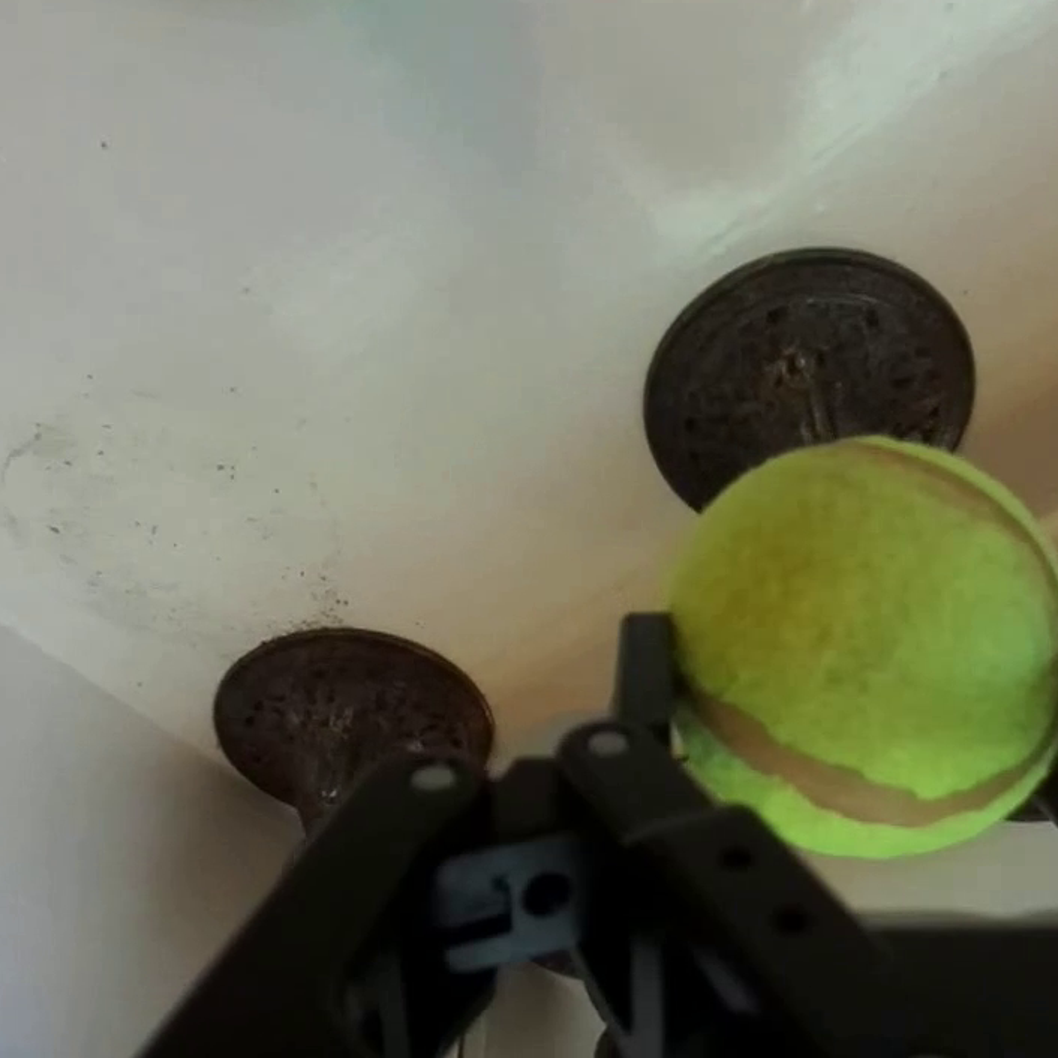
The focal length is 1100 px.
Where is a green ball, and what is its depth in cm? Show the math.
Location: (866, 625)
Opposite edges: (859, 438), (887, 857)
Size in the image = sqrt((887 - 859)^2 + (857 - 438)^2) = 420 px
Physical size: about 5.7 cm
Distance from the camera = focal length * physical size / size in the image = 1100 * 5.7 / 420 = 14.9 cm
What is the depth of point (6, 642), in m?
0.341
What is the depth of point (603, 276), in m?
0.282
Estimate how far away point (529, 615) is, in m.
0.352
